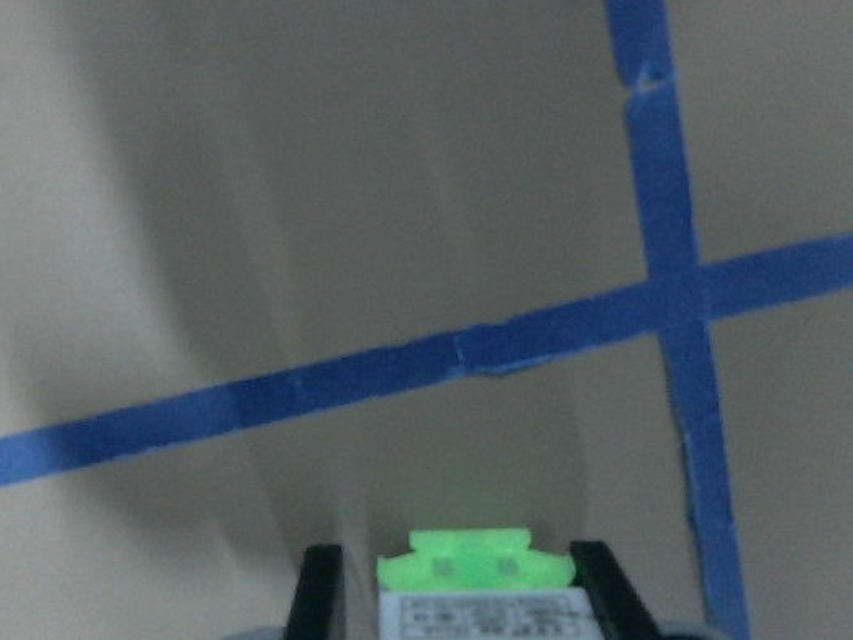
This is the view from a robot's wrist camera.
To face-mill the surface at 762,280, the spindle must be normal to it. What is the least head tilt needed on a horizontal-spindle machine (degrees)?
90°

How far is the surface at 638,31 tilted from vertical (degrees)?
90°

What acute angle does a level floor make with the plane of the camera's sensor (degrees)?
16°

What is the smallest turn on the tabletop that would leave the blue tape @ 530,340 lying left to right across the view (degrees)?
14°

